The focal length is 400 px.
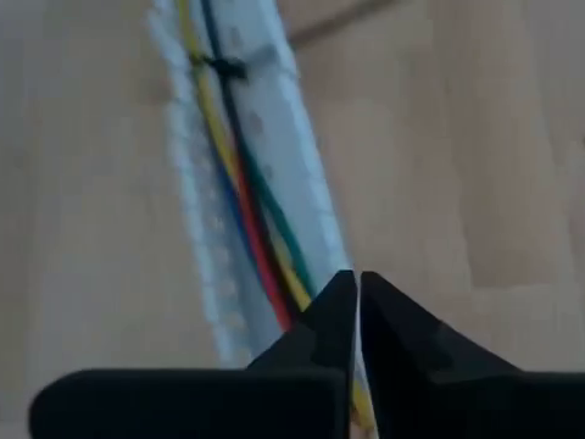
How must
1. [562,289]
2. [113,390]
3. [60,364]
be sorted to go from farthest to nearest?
[60,364]
[562,289]
[113,390]

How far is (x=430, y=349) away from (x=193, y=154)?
167 millimetres

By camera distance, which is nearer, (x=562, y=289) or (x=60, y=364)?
(x=562, y=289)

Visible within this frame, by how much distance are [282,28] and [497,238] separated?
152 mm

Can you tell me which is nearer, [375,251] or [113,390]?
[113,390]

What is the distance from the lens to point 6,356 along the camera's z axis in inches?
8.12

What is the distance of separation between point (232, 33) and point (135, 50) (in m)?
0.06

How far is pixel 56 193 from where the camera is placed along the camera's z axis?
220mm

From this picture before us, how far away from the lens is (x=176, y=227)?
20.2 cm

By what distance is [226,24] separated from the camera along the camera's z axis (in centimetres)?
21.4

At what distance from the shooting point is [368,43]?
20.2cm

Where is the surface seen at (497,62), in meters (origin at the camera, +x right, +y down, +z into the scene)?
(0.100, -0.077, 0.186)

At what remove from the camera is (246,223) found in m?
0.19

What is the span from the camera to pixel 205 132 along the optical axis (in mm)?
203

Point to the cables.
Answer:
(245, 209)

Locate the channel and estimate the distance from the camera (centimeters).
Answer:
(204, 232), 19.3 centimeters

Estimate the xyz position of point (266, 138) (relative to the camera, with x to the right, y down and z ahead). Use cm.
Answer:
(-1.2, -4.0, 19.6)

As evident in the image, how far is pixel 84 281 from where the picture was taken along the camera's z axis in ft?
0.68

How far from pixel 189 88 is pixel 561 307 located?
0.669 ft
